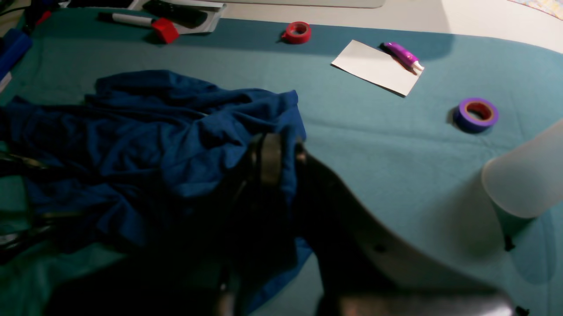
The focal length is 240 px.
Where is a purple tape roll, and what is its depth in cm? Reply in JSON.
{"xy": [477, 114], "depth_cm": 34.3}
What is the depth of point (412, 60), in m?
0.392
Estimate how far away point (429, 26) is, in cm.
44.6
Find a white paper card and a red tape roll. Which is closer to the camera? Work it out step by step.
White paper card: at (378, 66), depth ≈ 40.4 cm
Red tape roll: at (296, 31), depth ≈ 45.5 cm
Comparison: 40.4 < 45.5
Closer: white paper card
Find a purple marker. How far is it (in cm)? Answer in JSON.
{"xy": [402, 54], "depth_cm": 40.1}
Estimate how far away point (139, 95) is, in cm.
39.5
